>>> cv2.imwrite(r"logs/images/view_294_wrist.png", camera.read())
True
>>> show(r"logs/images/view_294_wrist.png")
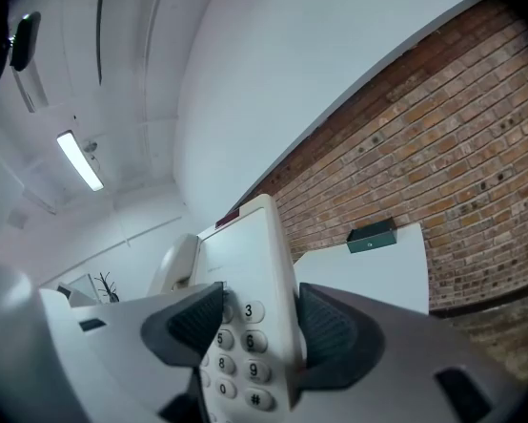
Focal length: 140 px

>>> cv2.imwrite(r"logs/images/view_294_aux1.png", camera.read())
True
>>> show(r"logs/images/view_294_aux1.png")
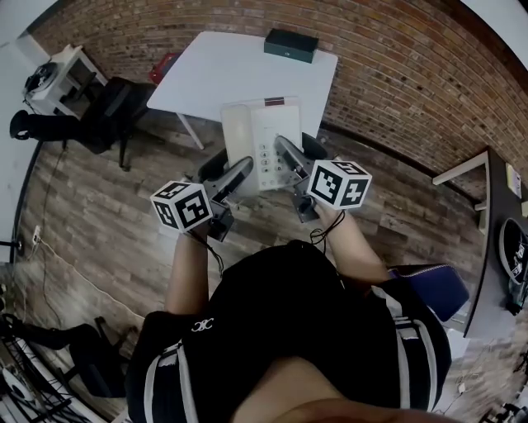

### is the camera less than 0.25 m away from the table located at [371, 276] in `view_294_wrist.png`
no

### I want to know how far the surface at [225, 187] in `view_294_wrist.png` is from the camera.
roughly 1.44 m

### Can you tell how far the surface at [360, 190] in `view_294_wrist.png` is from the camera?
roughly 0.70 m

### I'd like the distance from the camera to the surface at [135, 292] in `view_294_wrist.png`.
roughly 1.93 m

